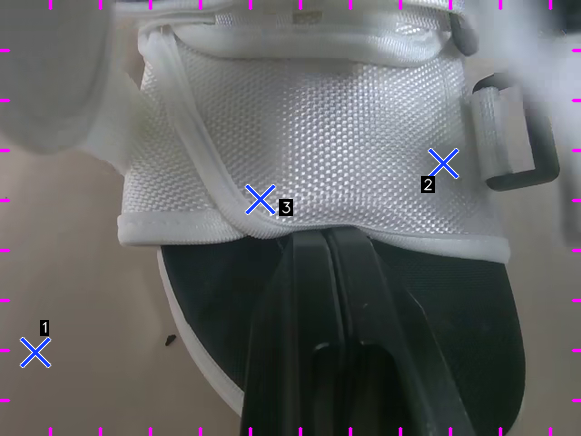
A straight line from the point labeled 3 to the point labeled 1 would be 0.068 metres long.
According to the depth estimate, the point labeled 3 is 0.089 metres from the camera.
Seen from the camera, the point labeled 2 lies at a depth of 0.105 metres.
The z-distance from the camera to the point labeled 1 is 0.088 metres.
